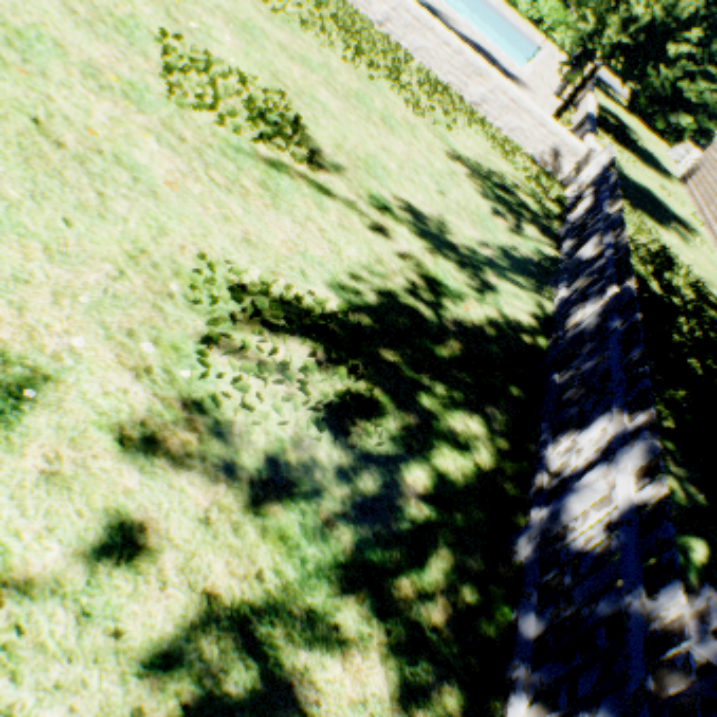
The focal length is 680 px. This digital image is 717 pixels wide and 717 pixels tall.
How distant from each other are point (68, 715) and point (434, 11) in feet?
69.4

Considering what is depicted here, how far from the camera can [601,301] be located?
21.9 ft

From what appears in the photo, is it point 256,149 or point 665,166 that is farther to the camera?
point 665,166

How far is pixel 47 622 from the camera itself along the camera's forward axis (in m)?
2.76

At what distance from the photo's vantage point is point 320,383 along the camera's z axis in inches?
185

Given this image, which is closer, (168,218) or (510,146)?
(168,218)

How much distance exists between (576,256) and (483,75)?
651cm

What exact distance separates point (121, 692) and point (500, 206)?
870 cm

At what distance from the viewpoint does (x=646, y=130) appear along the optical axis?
37437 millimetres

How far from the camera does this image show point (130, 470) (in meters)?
3.41

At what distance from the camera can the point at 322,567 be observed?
12.0ft

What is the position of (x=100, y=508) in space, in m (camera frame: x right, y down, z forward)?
(-1.15, 0.67, 3.20)

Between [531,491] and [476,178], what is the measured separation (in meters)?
6.52

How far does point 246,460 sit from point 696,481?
215 inches

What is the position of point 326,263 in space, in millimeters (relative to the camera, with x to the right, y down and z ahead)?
(-247, -839, 5862)

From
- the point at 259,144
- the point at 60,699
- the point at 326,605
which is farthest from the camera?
the point at 259,144

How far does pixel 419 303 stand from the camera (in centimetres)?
635

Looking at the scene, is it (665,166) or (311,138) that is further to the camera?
(665,166)

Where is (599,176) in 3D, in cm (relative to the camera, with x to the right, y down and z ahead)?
(423, -319, 1132)

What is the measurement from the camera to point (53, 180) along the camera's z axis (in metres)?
4.57

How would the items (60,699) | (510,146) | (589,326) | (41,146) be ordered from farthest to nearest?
(510,146) > (589,326) > (41,146) > (60,699)

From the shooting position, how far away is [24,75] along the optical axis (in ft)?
17.1

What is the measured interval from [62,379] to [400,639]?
2.19 meters
